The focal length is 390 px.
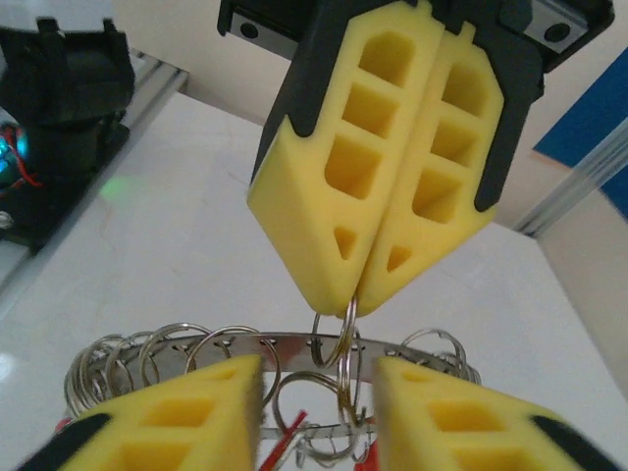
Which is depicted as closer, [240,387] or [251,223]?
[240,387]

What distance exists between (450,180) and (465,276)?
0.518 meters

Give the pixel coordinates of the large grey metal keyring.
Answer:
[246, 340]

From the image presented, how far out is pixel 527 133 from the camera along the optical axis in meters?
0.675

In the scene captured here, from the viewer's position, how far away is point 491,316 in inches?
20.32

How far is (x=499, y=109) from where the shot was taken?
85 millimetres

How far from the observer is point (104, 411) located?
2.57 inches

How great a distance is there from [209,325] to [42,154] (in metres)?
0.213

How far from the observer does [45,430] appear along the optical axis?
0.241 meters

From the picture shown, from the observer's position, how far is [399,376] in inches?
3.09

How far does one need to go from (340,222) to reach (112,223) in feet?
1.155

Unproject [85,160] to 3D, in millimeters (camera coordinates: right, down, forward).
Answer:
(-215, -72, 364)

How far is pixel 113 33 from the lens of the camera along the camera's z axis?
0.300 m

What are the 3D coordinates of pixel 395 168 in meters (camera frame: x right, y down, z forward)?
(0.017, -0.014, 0.078)

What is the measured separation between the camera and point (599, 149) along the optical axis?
0.686m

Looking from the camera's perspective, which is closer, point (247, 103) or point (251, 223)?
point (251, 223)

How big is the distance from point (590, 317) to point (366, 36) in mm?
739

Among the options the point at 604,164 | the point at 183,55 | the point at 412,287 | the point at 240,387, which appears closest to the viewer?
the point at 240,387
